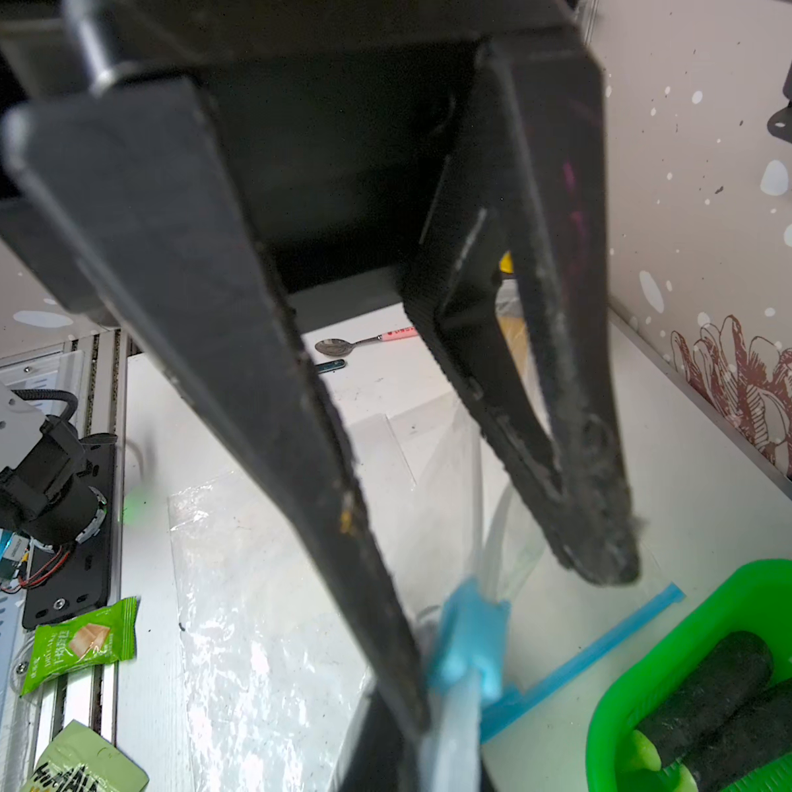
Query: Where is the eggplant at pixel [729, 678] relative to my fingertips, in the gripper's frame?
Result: Right: 25.3 centimetres, down: 26.7 centimetres and forward: 16.5 centimetres.
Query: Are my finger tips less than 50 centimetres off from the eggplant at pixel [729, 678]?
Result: Yes.
